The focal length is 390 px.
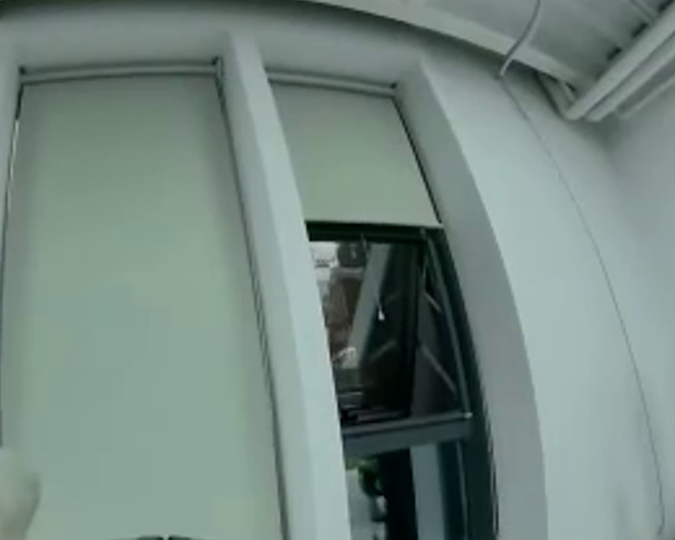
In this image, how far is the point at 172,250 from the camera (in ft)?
3.797

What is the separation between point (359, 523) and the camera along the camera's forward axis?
1465 millimetres

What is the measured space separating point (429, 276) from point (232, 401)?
1053 mm

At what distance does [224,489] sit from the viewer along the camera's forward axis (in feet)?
3.070

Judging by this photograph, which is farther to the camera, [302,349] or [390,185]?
[390,185]

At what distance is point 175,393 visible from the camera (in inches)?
38.64

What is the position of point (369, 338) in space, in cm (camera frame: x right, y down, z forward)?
(14.9, 29.7, 179.5)

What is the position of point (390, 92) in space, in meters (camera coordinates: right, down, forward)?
(0.286, -0.845, 1.978)

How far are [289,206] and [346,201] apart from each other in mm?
444

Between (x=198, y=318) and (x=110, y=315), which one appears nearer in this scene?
(x=110, y=315)

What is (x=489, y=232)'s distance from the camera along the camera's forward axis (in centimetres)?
158.6

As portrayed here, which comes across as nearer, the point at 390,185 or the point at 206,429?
the point at 206,429

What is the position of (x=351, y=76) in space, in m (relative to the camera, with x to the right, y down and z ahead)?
(0.106, -0.889, 1.877)

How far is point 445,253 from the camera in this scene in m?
1.753

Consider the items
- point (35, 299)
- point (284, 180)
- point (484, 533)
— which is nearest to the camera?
point (35, 299)

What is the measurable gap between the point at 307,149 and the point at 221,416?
3.565 feet

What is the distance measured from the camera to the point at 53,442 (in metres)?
0.768

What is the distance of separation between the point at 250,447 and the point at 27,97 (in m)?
1.529

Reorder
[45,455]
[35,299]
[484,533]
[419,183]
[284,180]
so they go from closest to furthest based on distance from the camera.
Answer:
[45,455], [35,299], [284,180], [484,533], [419,183]

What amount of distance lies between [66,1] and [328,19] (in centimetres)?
109.6

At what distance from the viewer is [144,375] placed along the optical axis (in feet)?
3.155

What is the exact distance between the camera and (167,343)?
3.377 feet

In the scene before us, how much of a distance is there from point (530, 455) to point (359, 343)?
2.626ft
